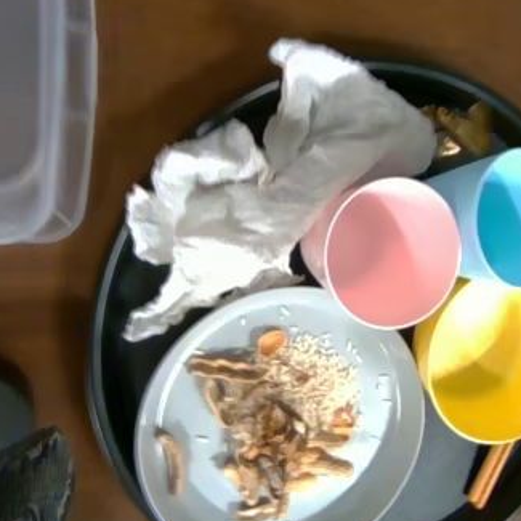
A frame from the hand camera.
**If the image were mirrored left-to-right, which side would the pink cup at (382,249) be on relative to the white tissue at (222,218), left or right?**
left

**If you average the pixel positions of the white tissue at (222,218) and the pink cup at (382,249), is the result to the right or left of the white tissue at (222,218)?**
right

